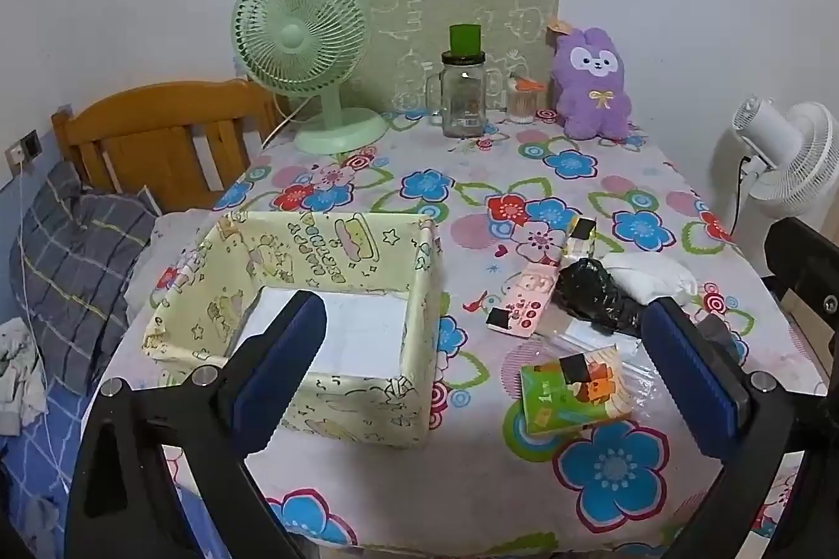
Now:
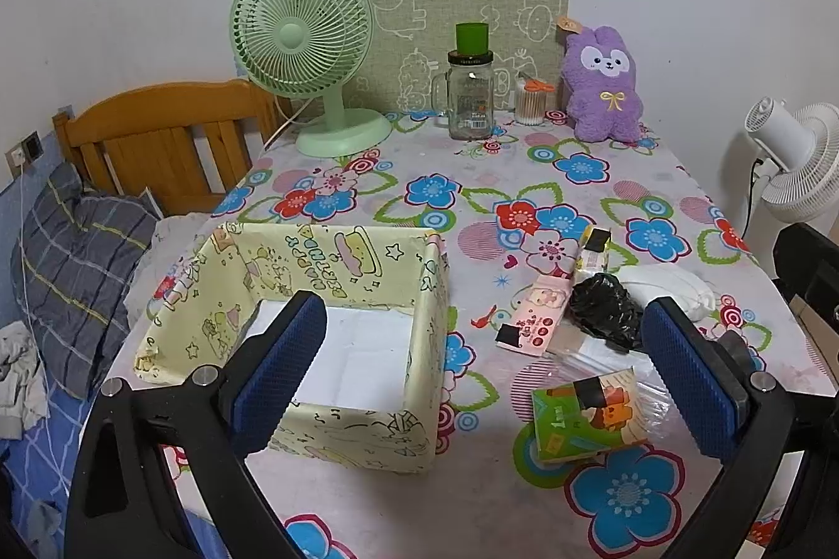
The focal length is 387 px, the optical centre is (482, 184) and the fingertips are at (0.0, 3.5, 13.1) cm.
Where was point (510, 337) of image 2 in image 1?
[500, 320]
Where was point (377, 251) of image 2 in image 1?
[375, 236]
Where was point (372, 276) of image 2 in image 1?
[370, 261]
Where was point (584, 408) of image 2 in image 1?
[569, 383]
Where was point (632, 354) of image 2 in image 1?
[616, 335]
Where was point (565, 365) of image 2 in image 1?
[552, 345]
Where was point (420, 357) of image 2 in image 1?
[414, 330]
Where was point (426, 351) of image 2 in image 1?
[420, 325]
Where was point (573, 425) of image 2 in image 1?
[560, 399]
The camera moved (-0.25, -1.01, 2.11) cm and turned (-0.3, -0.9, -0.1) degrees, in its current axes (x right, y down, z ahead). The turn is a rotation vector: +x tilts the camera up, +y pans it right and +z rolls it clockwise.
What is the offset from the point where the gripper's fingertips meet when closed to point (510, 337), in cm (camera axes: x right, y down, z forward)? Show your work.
Match in image 1: (500, 320)
Lens distortion: too large to triangulate
Depth ≈ 30.1 cm
Right of the camera ≈ 2.4 cm
Down from the camera ≈ 12.7 cm
Offset = (right, down, depth) − fingertips = (2.4, 12.7, 30.1) − (0.0, 3.5, 13.1) = (2.4, 9.2, 17.0) cm
Would closing now pinch that exact spot? no
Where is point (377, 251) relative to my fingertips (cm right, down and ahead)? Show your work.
Match in image 1: (375, 236)
Lens distortion: small
Corrected for the turn = (375, 236) rotated by (0.3, 0.9, 0.1) degrees = (381, 234)
Parallax in y = 234 − 251 = -17 px
Pixels from centre = 234 − 184 = 50 px
Depth = (focal length × move down − pixels from centre × move ahead) ÷ parallax = (387 × (-1.01) − 50 × 2.11) ÷ (-17) = (-390.87 − 105.5) ÷ (-17) = -496.37 ÷ (-17) = 29.2 cm
Right of the camera ≈ -8.2 cm
Down from the camera ≈ 5.2 cm
Offset = (right, down, depth) − fingertips = (-8.2, 5.2, 29.2) − (0.0, 3.5, 13.1) = (-8.2, 1.7, 16.1) cm
Would closing now pinch that exact spot? no
